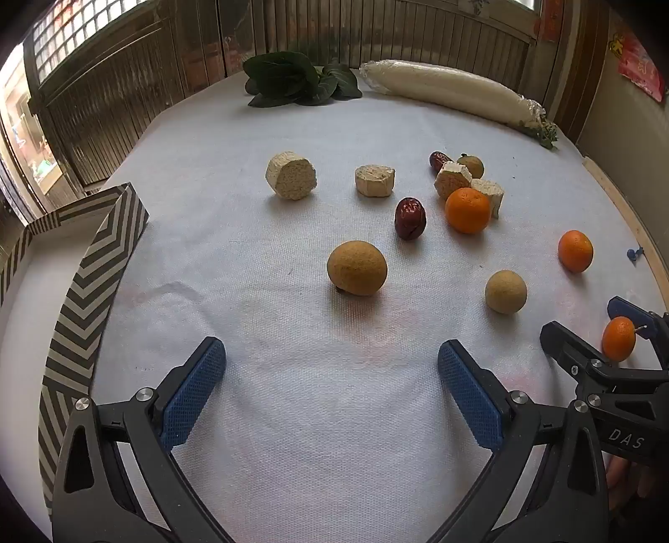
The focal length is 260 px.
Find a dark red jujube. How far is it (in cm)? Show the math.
Pixel: (410, 219)
Opposite edges: (394, 219), (426, 219)
Apparent span = 426 - 394 = 32 px
Real span ≈ 1.8 cm
Distance = focal length · real span / apparent span = 260 · 1.8 / 32 = 14.6 cm
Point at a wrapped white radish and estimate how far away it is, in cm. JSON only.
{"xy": [447, 90], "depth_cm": 27.6}
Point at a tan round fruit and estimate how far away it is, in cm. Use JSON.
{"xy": [357, 268], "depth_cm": 11.4}
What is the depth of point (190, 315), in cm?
12.0
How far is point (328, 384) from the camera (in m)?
0.104
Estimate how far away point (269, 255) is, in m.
0.143
